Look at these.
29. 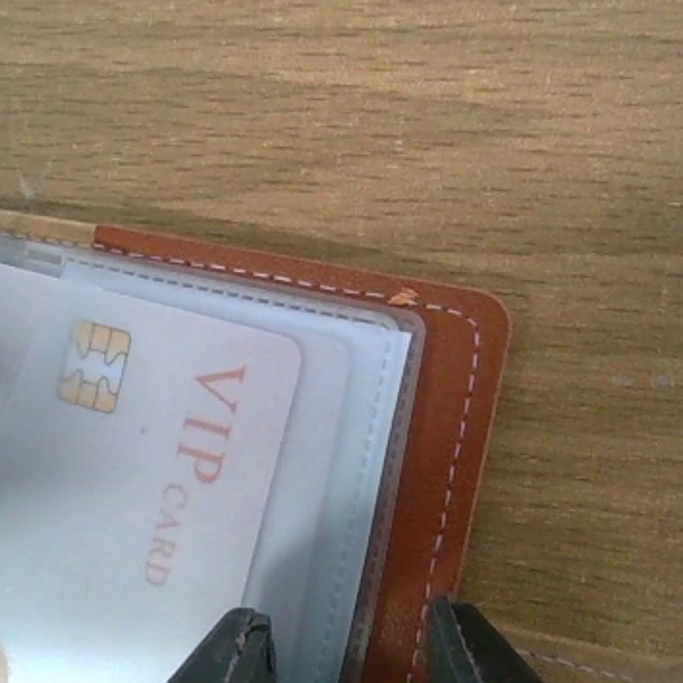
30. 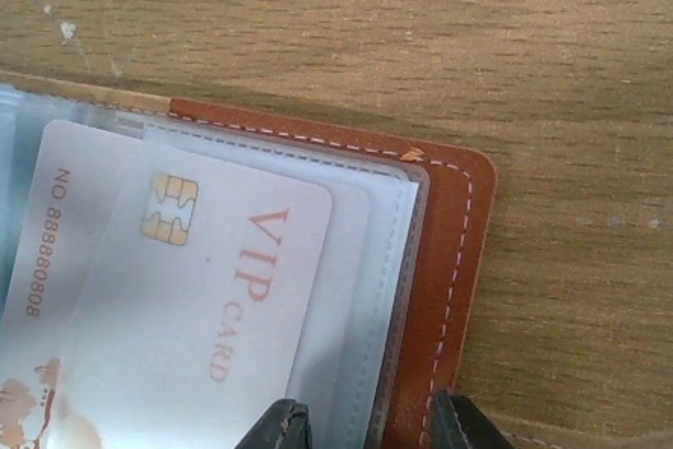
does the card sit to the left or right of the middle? left
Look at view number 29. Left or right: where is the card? left
